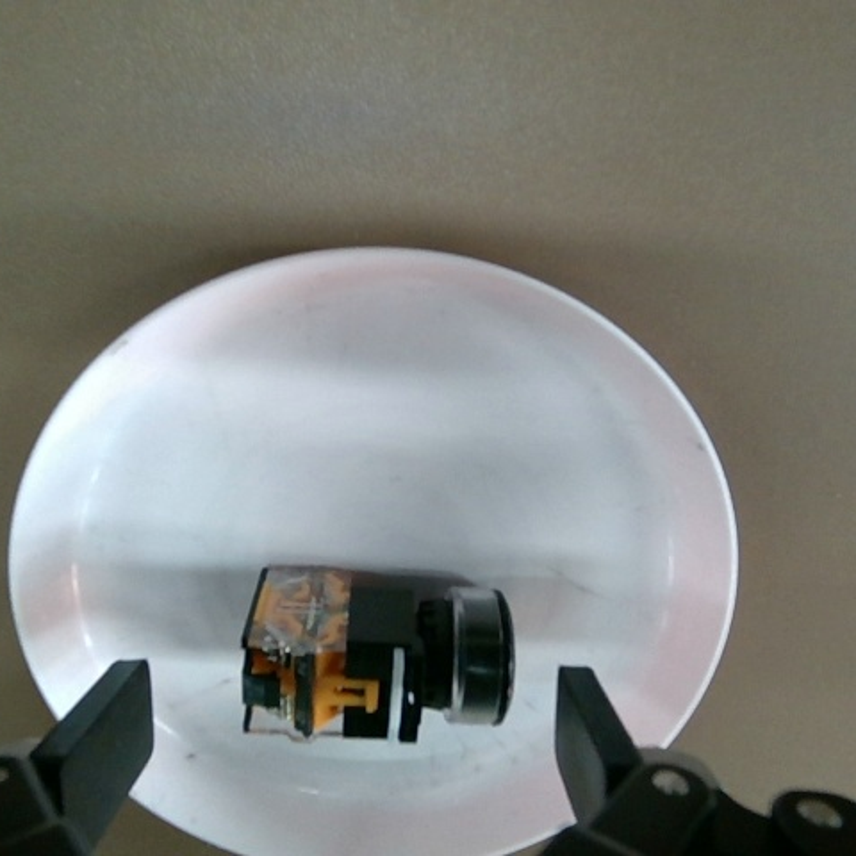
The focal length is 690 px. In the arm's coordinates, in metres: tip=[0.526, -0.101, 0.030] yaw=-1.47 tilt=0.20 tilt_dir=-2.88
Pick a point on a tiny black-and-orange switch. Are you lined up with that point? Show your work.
Tiny black-and-orange switch: pixel (366, 651)
Spot straight below the gripper: (360, 679)
Error right in the image ≈ 0.002 m
Error up in the image ≈ 0.007 m
Image right, in the arm's axes = (cos(yaw), sin(yaw)) = (cos(-1.47), sin(-1.47)) = (0.101, -0.995)
Image up, in the arm's axes = (-sin(yaw), cos(yaw)) = (0.995, 0.101)
Move = error right × image right + error up × image up = 0.002 × (0.101, -0.995) + 0.007 × (0.995, 0.101) = (0.007, -0.001) m
New position = tip + move = (0.526, -0.101) + (0.007, -0.001) = (0.533, -0.102) m
Length of the move = √(0.007² + (-0.001)²) = 0.007 m
Lined up (within 0.02 m)? 0.007 < 0.02, so yes
